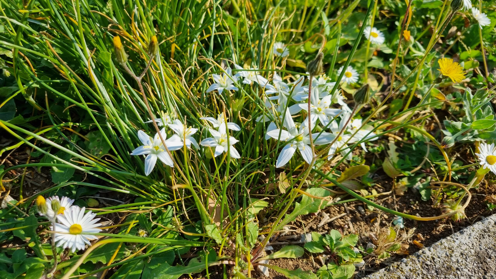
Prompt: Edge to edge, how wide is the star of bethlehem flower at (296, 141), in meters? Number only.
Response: 0.034

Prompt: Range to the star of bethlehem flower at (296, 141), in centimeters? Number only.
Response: 20.9

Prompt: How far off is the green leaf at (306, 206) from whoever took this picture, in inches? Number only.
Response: 8.8

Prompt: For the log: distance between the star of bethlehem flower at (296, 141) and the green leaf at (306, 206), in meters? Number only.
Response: 0.040

